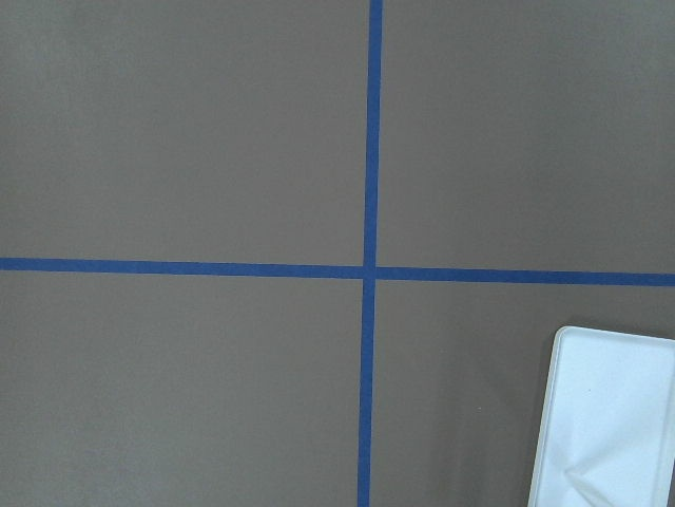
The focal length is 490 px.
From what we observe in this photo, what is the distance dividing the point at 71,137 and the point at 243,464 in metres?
0.293

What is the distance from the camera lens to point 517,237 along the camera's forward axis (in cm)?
38.6

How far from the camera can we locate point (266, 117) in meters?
0.384

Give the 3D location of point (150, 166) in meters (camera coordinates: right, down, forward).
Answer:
(-0.148, -0.071, 0.387)

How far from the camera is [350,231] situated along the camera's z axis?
387 mm

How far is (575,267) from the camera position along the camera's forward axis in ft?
1.266

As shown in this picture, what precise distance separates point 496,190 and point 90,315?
0.337m

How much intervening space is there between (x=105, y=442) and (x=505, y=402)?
32.3 cm

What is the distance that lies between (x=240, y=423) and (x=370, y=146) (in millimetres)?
243

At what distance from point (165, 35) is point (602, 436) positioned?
468mm

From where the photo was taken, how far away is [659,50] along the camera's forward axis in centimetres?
37.9

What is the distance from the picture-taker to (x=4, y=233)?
39.0cm

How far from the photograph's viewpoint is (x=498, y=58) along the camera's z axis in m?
0.380

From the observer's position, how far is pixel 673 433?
1.271 feet

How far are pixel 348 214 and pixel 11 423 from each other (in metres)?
0.321

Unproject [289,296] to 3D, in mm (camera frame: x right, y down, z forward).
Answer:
(-39, 32, 389)

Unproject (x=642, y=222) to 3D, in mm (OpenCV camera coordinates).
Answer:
(239, -27, 384)

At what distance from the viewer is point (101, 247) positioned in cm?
39.0
